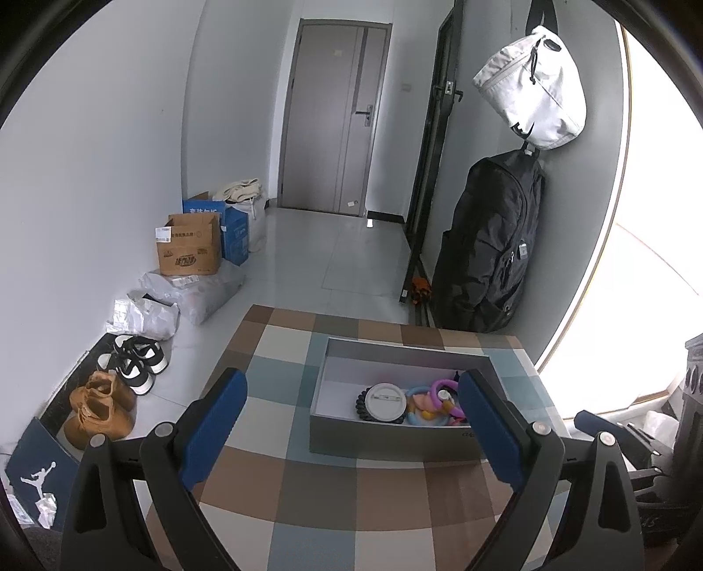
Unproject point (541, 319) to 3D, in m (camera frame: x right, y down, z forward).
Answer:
(0.394, 0.042, 0.459)

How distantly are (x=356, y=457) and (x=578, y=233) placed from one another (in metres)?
0.51

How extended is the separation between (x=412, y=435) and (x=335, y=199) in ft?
8.06

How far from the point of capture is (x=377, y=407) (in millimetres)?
255

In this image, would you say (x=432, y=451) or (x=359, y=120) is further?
(x=359, y=120)

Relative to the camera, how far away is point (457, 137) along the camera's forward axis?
1.03 m

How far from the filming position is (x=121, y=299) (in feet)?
2.40

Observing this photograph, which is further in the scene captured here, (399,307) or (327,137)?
(327,137)

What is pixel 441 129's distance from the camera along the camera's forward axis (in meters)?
0.83

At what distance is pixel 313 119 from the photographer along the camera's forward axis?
201.1 centimetres

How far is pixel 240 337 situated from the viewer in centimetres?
32.9

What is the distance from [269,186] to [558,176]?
2411mm

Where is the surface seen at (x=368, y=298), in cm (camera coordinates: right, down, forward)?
(8.6, -0.6, 128.0)

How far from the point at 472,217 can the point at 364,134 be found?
1993 millimetres

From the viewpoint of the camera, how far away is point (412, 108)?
189.4 centimetres

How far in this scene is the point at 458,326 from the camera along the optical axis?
0.61 meters

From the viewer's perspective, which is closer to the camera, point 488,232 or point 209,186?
point 488,232

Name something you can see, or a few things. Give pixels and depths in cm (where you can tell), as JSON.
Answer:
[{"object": "checkered tablecloth", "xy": [308, 492], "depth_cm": 18.0}, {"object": "purple ring bracelet", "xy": [442, 391]}, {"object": "black backpack", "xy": [492, 246], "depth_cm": 48.4}, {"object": "black beaded bracelet", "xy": [362, 405]}, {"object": "open grey box", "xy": [396, 437], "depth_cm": 19.2}]
